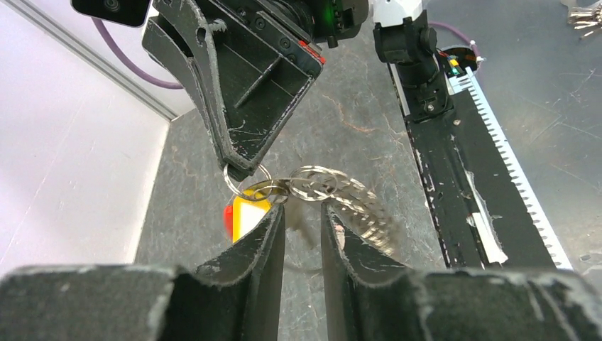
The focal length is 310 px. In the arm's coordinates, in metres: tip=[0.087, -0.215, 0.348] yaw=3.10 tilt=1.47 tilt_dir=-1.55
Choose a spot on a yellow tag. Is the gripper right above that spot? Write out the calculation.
Yellow tag: pixel (249, 211)
Spot straight below the gripper: (437, 307)
Error right in the picture ~ -0.021 m
Error up in the picture ~ -0.001 m
Picture right, in the arm's axes = (cos(yaw), sin(yaw)) = (cos(3.10), sin(3.10)) = (-0.999, 0.042)
Picture up, in the arm's axes = (-sin(yaw), cos(yaw)) = (-0.042, -0.999)
Move = error right * picture right + error up * picture up = -0.021 * (-0.999, 0.042) + (-0.001) * (-0.042, -0.999) = (0.021, 0.000) m
Goal = tip + move = (0.087, -0.215) + (0.021, 0.000) = (0.108, -0.215) m
Distance to move = sqrt(0.021**2 + 0.000**2) = 0.021 m
Lined up (within 0.02 m)? 0.021 >= 0.02, so no
